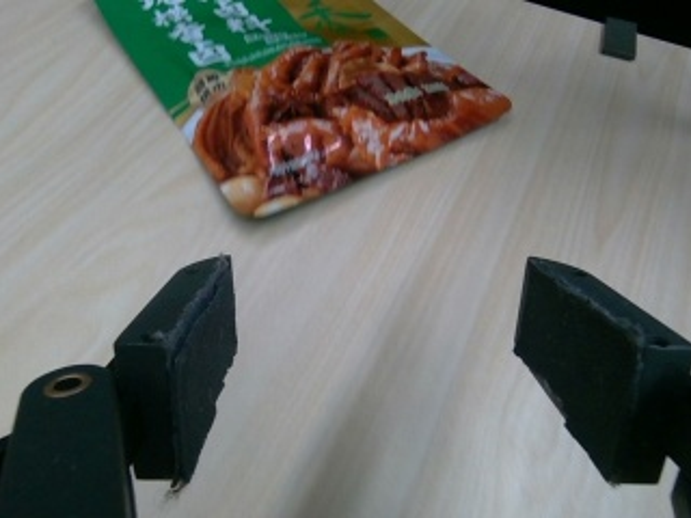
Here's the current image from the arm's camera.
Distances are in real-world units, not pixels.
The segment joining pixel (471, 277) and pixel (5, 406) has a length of 17.8 cm.
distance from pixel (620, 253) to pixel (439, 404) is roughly 11.3 cm
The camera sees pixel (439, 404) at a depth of 16.5 cm.
